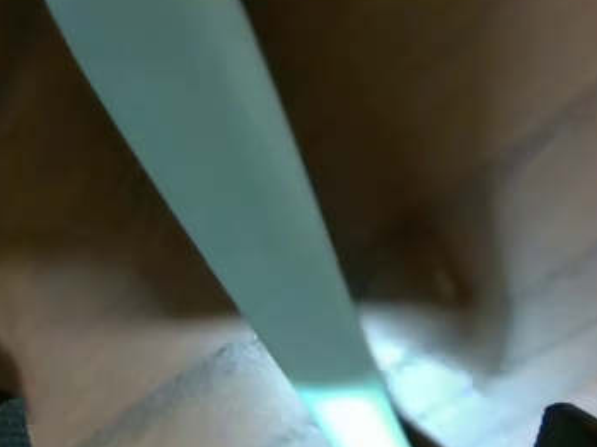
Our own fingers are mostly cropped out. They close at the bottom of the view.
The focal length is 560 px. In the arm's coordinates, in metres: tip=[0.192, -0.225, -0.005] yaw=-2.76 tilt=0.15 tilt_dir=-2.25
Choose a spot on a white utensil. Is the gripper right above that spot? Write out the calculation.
White utensil: pixel (197, 137)
Spot straight below the gripper: (269, 409)
Gap right in the picture: about -0.011 m
Gap up in the picture: about 0.051 m
Picture right, in the arm's axes = (cos(yaw), sin(yaw)) = (cos(-2.76), sin(-2.76)) = (-0.928, -0.372)
Picture up, in the arm's axes = (-sin(yaw), cos(yaw)) = (0.372, -0.928)
Move = gap right * picture right + gap up * picture up = -0.011 * (-0.928, -0.372) + 0.051 * (0.372, -0.928) = (0.029, -0.043) m
Goal = tip + move = (0.192, -0.225) + (0.029, -0.043) = (0.221, -0.268) m
Distance to move = sqrt(0.029^2 + (-0.043)^2) = 0.052 m
Lined up (within 0.02 m)? 0.052 >= 0.02, so no
